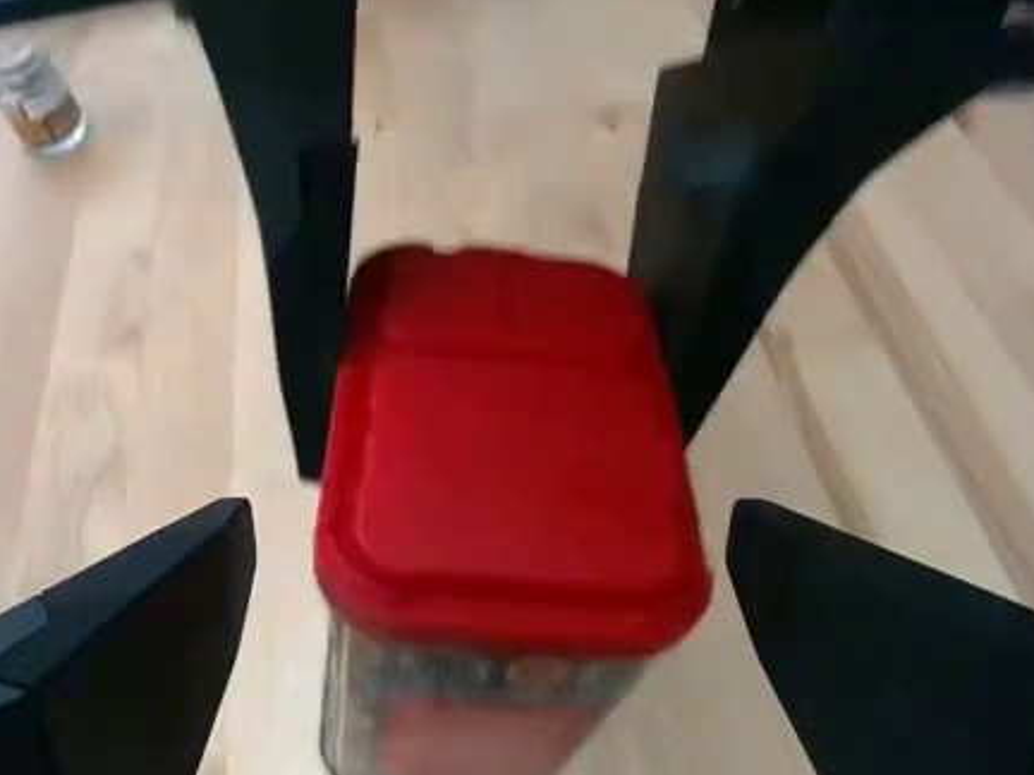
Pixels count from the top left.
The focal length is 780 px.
Do you know how wide the tan-lidded jar at (x=34, y=99) is, in inches? 1.5 in, roughly.
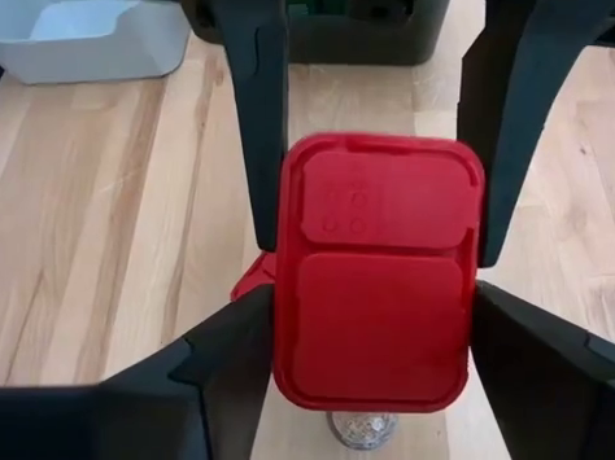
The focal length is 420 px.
Do you know how wide the lid at (x=383, y=192) is, in inches? 1.8 in, roughly.
